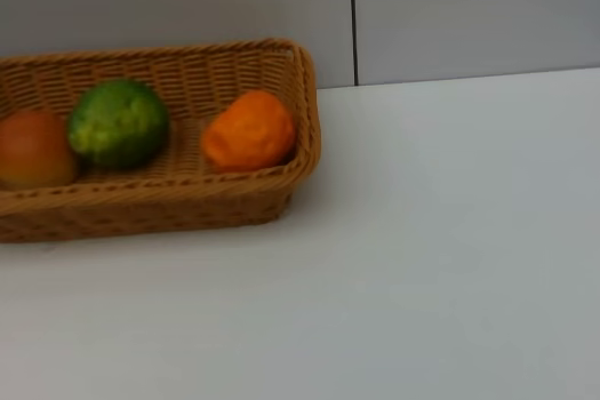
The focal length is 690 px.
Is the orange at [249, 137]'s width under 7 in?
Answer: yep
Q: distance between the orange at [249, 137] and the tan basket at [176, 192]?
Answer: ~2.8 in
